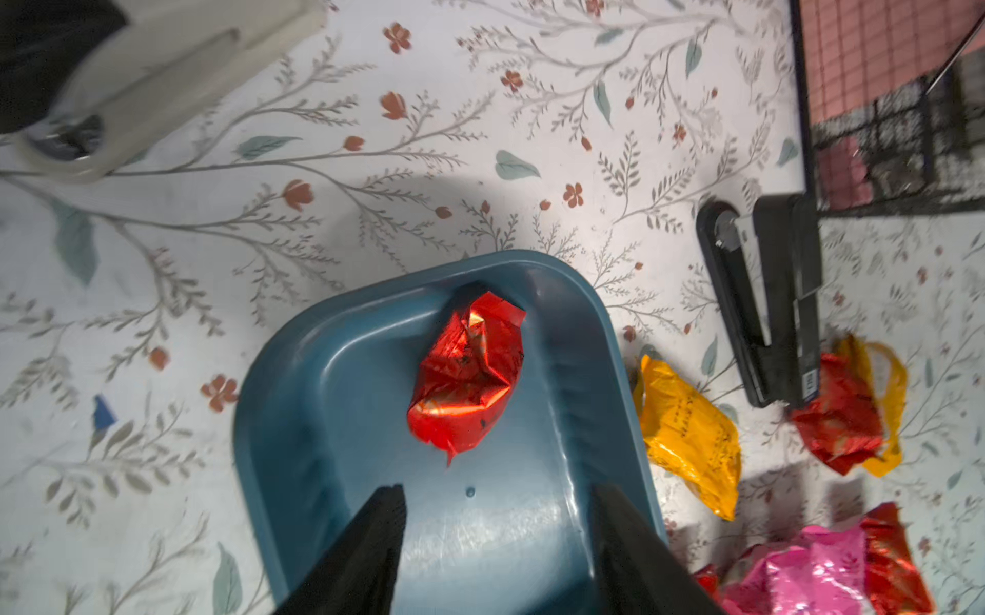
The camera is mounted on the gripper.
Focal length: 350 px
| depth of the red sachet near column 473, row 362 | 0.187 meters |
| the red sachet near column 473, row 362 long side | 0.082 meters |
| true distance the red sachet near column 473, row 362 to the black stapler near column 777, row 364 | 0.233 meters |
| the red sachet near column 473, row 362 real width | 0.050 meters |
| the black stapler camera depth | 0.256 meters |
